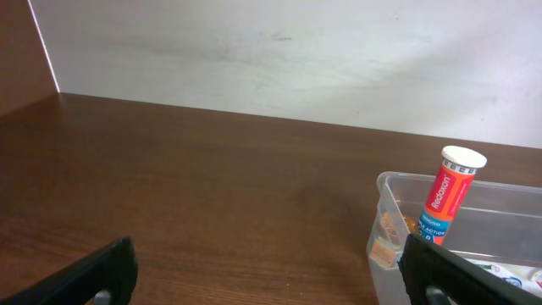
### The container near <495, 229> on the left side of the tool? Return a boolean.
false

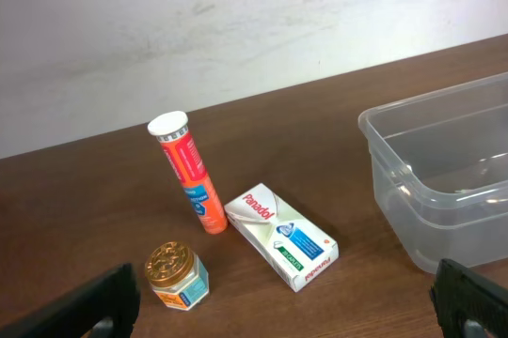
### The little gold-lidded jar on the left side of the tool? Return a boolean.
true

